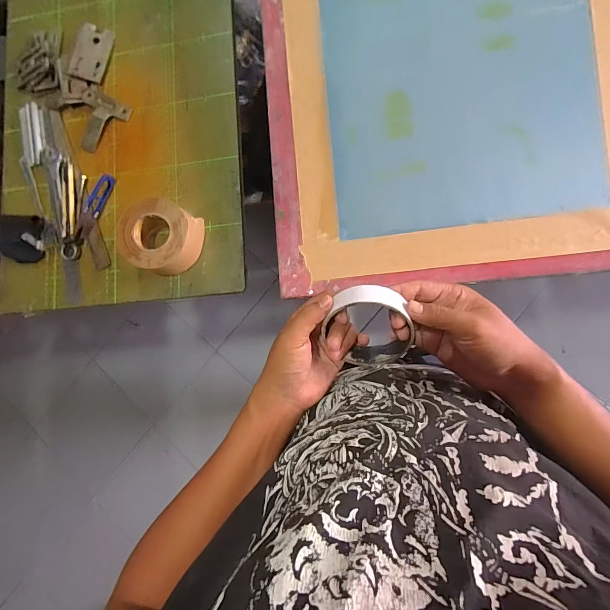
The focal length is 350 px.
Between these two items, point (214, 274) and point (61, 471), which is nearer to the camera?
point (214, 274)

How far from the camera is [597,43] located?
41.5 cm

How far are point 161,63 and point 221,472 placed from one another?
0.590m

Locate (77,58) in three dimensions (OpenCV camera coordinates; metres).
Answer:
(-0.354, -0.384, 0.543)

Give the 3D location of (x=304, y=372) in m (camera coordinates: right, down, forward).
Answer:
(-0.001, 0.062, 0.319)

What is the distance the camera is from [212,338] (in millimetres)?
1451

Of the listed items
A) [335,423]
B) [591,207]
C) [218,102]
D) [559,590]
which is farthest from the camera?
[218,102]

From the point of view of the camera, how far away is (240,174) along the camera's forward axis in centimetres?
50.7

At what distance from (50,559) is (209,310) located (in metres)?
1.229

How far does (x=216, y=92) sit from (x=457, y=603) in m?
0.623

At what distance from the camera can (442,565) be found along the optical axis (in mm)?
190

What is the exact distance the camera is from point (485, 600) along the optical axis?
174 mm

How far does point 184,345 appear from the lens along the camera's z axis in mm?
1485

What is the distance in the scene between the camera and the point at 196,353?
1.479m

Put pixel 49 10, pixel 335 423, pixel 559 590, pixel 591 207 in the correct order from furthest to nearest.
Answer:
pixel 49 10 → pixel 591 207 → pixel 335 423 → pixel 559 590

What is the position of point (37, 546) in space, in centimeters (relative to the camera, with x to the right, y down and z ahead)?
(-113.2, 102.1, 147.1)

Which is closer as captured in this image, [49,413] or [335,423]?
[335,423]

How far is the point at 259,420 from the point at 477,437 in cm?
18.6

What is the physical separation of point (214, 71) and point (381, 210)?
342 millimetres

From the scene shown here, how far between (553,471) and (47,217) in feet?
2.300

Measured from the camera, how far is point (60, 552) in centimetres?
144.3

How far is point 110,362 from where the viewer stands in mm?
1534

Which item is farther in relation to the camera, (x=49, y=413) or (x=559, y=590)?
(x=49, y=413)
